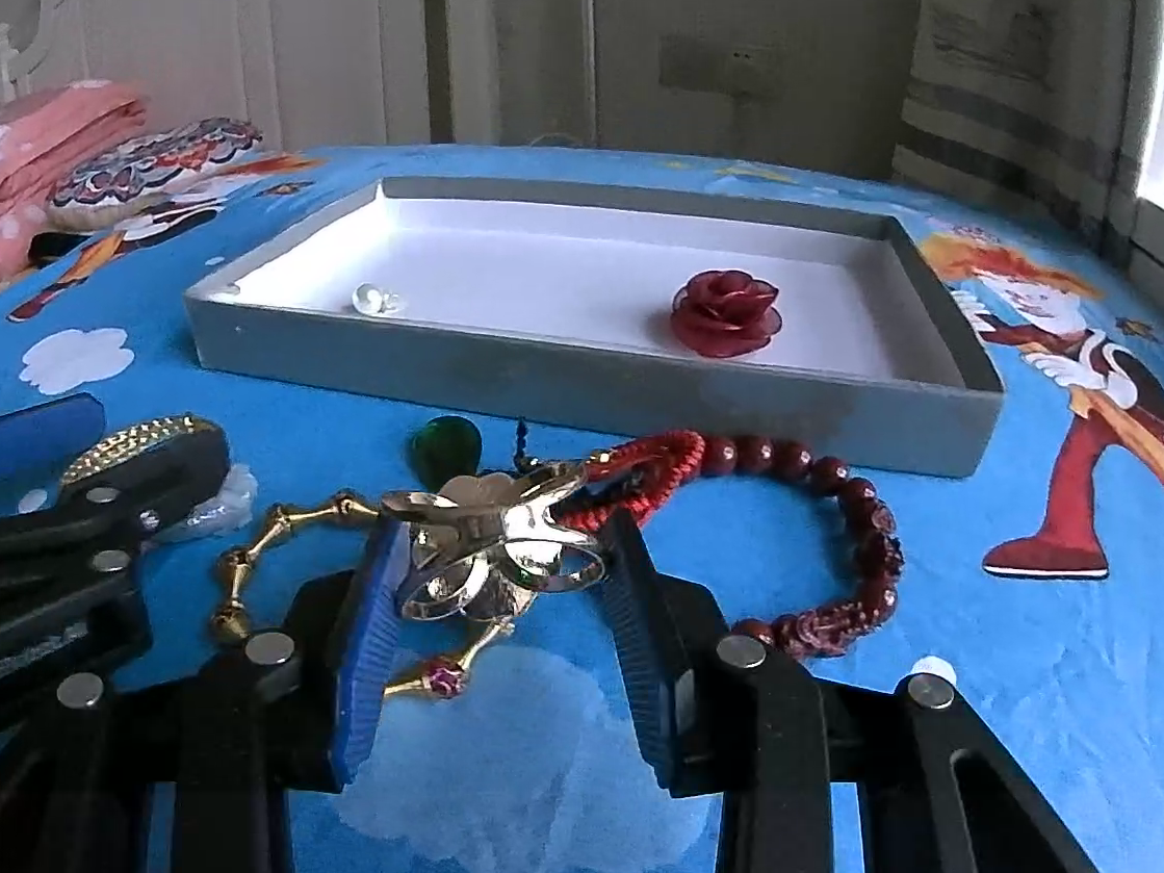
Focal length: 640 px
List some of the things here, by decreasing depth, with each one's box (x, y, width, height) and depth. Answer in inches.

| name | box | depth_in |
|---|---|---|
| patterned pillow | [48, 118, 214, 113] | 30.4 |
| white rectangular tray | [186, 178, 815, 295] | 11.0 |
| dark red fabric flower | [671, 269, 111, 90] | 8.9 |
| green pendant | [408, 415, 74, 76] | 7.5 |
| red beaded bracelet | [554, 430, 350, 231] | 6.4 |
| gold bamboo bracelet | [209, 489, 305, 209] | 4.8 |

